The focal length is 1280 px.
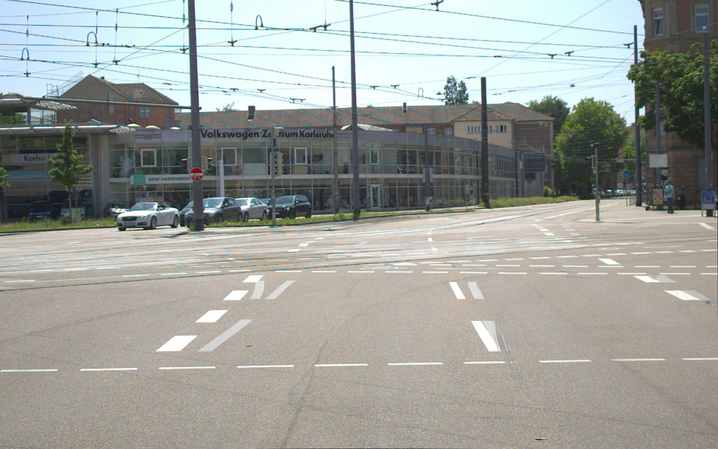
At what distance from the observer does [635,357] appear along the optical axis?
1250 cm

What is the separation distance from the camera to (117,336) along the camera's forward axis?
47.1ft

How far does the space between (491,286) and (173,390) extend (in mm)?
11288

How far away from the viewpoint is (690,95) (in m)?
78.6

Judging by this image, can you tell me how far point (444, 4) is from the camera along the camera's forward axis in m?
29.1

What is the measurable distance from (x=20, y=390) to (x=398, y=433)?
361cm

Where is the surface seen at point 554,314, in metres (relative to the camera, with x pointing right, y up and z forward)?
(2.57, -1.21, 16.64)

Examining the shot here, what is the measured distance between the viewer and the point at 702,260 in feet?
87.6

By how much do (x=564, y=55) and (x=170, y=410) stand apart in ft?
101

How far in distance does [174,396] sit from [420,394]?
76.0 inches

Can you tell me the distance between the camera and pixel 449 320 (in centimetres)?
1597

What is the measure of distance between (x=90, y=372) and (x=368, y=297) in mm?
8054

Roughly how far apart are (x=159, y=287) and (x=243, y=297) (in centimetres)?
237

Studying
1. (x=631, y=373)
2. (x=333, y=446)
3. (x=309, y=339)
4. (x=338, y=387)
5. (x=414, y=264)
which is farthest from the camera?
(x=414, y=264)

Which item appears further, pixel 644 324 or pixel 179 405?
pixel 644 324

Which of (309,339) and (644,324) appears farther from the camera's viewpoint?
(644,324)

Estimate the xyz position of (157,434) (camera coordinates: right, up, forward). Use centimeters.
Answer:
(-129, -139, 833)

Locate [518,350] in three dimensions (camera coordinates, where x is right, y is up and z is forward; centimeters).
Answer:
(164, -131, 1298)

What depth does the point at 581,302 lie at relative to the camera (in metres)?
18.3

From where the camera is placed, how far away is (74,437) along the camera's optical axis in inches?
328

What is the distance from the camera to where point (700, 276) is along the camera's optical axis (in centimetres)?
2269

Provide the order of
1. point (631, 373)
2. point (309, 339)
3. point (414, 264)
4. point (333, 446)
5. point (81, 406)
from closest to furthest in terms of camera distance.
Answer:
point (333, 446)
point (81, 406)
point (631, 373)
point (309, 339)
point (414, 264)

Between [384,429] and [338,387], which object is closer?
[384,429]
